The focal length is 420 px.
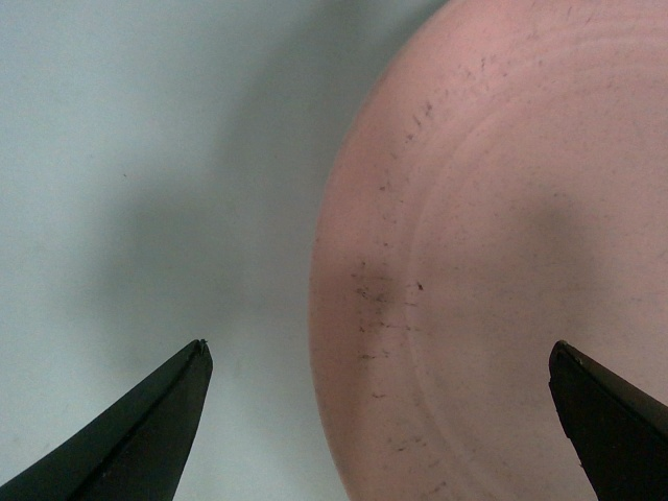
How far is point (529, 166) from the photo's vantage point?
144mm

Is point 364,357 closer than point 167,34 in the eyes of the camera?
Yes

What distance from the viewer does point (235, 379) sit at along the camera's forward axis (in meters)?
0.14

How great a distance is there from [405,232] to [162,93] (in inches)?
3.84

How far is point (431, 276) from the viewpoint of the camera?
0.14m

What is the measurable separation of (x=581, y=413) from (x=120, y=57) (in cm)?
17.5

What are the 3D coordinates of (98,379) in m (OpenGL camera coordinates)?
(-0.079, -0.041, -0.139)

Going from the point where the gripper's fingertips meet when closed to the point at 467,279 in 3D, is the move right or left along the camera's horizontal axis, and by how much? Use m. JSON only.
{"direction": "right", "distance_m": 0.037}

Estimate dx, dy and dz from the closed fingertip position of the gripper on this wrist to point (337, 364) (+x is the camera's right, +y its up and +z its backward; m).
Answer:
(-0.008, -0.010, -0.018)

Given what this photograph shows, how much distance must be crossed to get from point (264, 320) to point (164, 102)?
84mm

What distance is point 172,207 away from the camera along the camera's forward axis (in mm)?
143

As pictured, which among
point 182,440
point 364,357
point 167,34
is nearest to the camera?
point 182,440

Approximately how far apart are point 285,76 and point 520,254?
0.10 meters

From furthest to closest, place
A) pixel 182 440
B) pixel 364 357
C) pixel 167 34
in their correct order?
1. pixel 167 34
2. pixel 364 357
3. pixel 182 440

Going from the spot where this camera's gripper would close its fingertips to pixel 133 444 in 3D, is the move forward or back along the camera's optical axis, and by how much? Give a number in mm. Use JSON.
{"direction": "back", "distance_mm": 33}

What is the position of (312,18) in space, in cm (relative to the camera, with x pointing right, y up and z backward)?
(-0.8, 8.6, -14.9)

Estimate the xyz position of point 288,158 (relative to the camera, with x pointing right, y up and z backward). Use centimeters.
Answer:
(-1.6, 3.4, -14.5)

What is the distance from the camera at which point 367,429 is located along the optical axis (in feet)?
0.41

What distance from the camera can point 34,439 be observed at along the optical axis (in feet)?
0.45

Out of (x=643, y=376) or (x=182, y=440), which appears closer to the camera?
(x=182, y=440)

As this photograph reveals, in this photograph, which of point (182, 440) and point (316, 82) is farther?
point (316, 82)

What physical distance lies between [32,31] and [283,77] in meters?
0.09

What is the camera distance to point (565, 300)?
143 millimetres

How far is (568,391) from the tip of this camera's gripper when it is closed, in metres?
0.05

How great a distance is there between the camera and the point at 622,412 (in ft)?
0.25

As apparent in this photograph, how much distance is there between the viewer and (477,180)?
0.465ft

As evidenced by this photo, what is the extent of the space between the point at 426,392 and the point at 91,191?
132 millimetres
